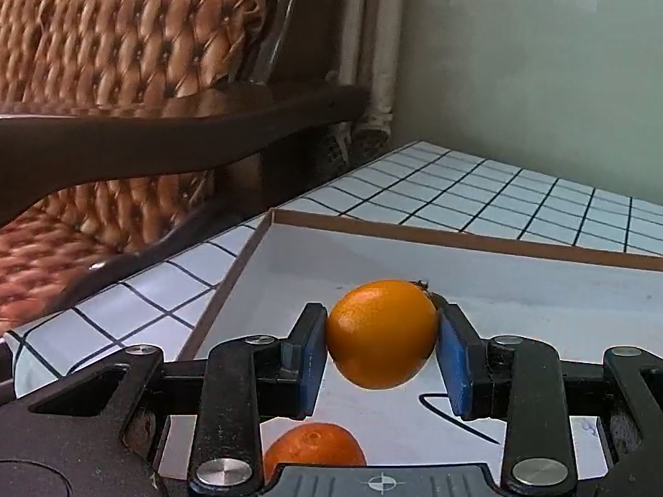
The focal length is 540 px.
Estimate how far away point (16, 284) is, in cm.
50.4
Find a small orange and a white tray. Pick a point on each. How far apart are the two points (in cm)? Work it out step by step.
Small orange: pixel (384, 328), depth ≈ 12.8 cm
White tray: pixel (584, 302), depth ≈ 34.2 cm
Gap in the image plane ≈ 14.2 cm
Depth gap = 34.2 − 12.8 = 21.4 cm
Total distance = √(gap in the image plane² + depth gap²) = √(14.2² + 21.4²) = 25.7 cm
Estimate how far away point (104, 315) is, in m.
0.28
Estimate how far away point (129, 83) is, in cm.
64.6
